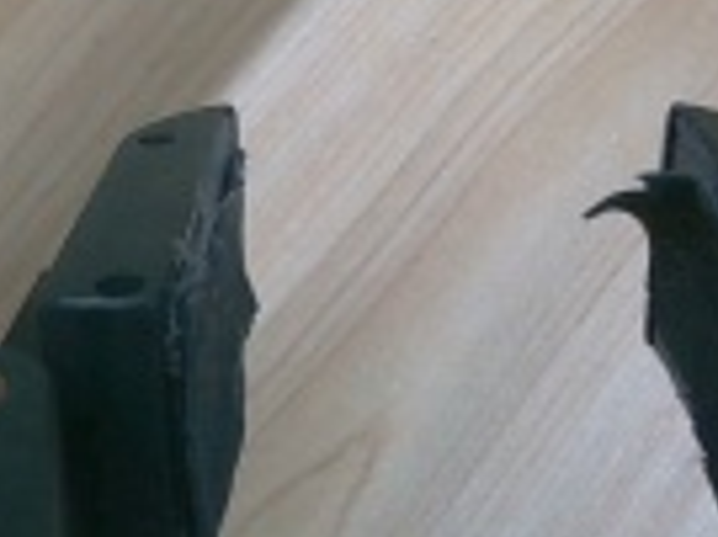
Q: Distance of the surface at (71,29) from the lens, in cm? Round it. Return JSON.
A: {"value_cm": 17}
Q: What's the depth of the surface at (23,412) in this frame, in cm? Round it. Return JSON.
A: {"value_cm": 7}
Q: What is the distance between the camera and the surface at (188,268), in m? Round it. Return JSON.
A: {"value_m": 0.09}
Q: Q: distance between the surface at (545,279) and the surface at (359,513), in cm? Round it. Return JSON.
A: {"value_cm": 4}
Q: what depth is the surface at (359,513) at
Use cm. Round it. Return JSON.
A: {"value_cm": 16}
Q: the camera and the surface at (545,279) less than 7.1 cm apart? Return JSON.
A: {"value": false}
